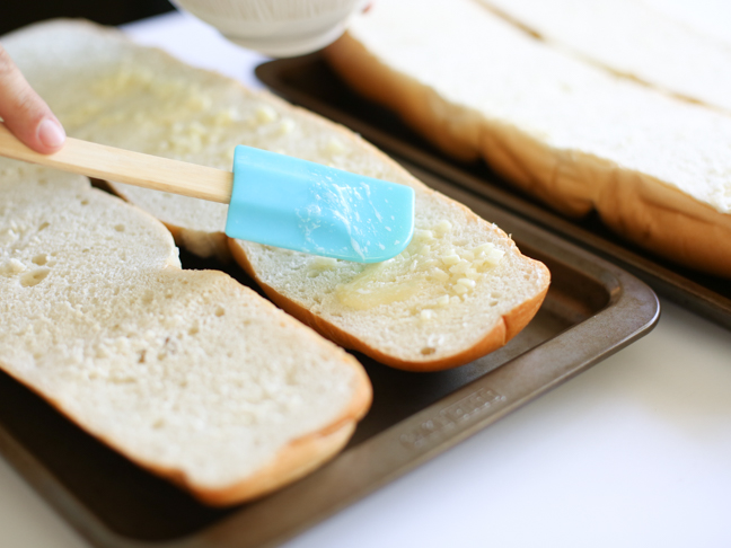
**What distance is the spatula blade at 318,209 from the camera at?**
18.2 inches

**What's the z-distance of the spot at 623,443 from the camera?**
17.7 inches

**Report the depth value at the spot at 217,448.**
15.8 inches

